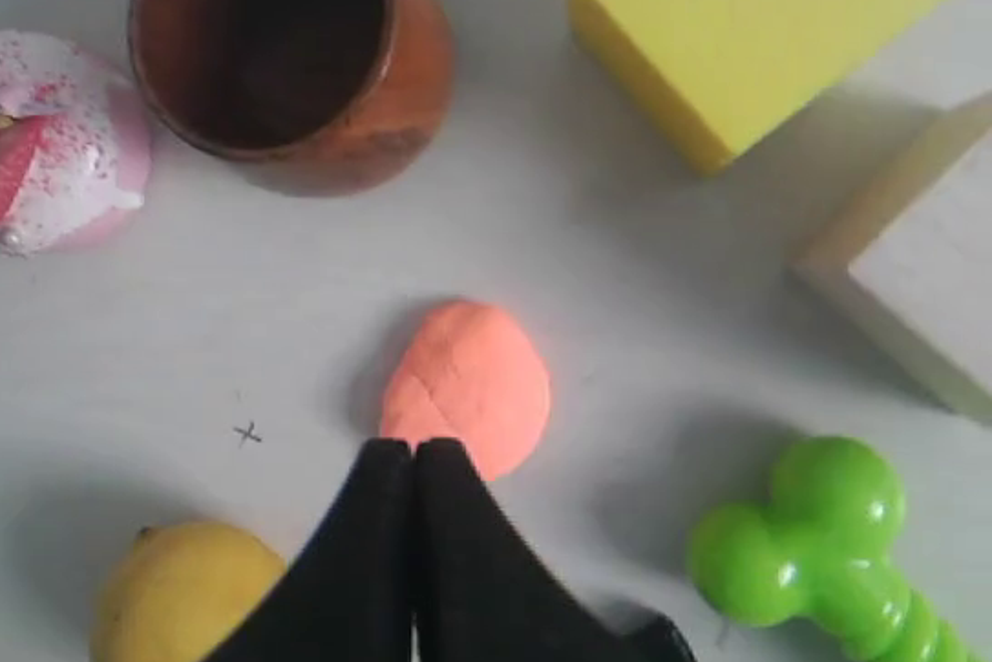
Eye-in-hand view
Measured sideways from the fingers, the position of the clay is 2 cm to the right.
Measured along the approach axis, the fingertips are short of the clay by 13 cm.
